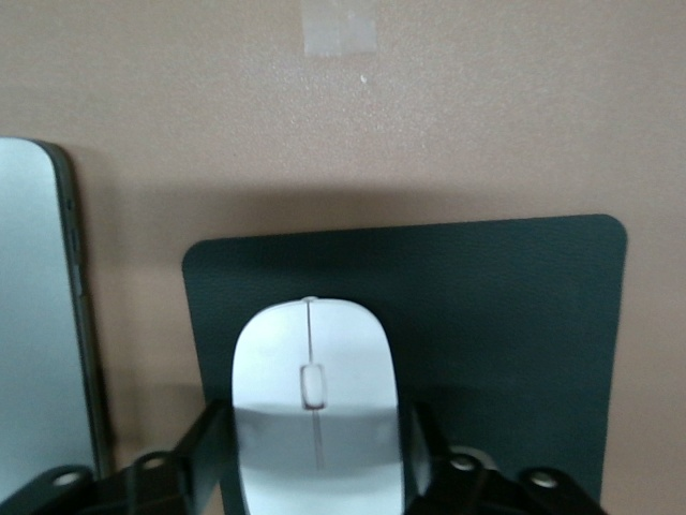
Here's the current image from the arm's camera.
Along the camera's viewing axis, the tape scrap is 5.2 inches out.
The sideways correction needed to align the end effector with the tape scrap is 0.3 inches to the right.
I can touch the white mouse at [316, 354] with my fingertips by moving 0.0 inches to the left, 1.2 inches up and 0.6 inches back.
